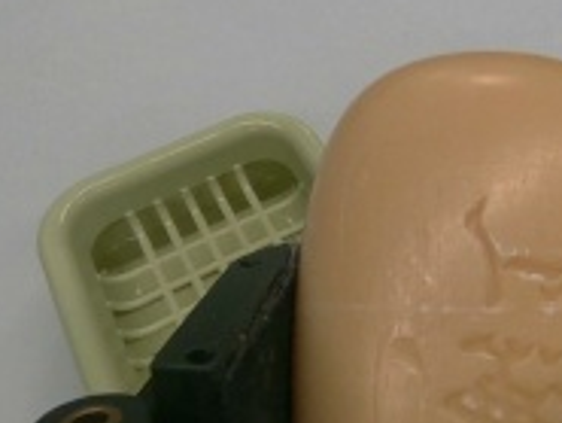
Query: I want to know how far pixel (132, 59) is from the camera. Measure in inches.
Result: 11 in
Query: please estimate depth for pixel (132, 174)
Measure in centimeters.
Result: 21 cm
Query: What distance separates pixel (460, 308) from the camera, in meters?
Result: 0.07 m
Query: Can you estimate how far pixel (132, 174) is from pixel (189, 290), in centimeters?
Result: 4 cm
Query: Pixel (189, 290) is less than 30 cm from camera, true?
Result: yes
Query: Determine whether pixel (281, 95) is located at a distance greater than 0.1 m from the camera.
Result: yes
